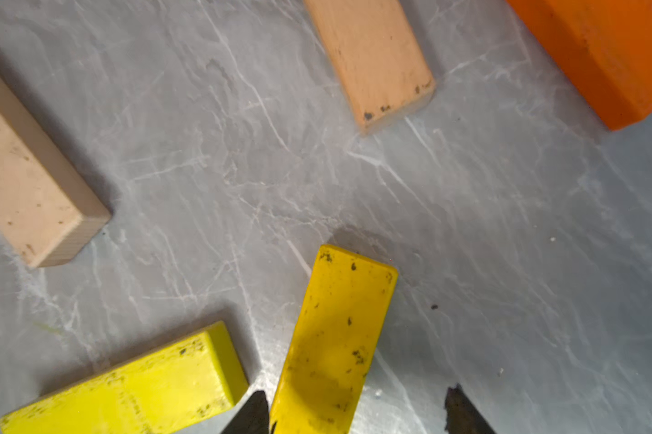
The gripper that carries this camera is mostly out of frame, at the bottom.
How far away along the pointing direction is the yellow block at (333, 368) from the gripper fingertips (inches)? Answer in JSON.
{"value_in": 0.6}

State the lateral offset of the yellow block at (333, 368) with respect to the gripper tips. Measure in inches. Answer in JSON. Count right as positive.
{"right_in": -0.4}

